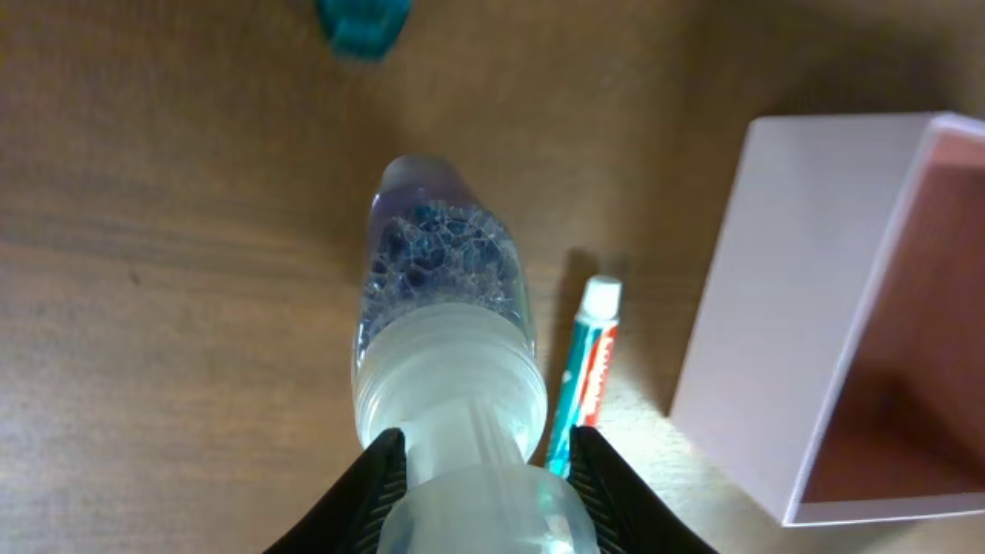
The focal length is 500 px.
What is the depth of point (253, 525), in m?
0.26
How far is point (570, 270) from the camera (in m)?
0.27
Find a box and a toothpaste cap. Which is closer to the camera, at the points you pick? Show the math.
Box: at (828, 400), depth ≈ 21.7 cm
Toothpaste cap: at (604, 287), depth ≈ 26.1 cm
Compare the depths: 21.7 < 26.1
Answer: box
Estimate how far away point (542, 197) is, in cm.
25.4
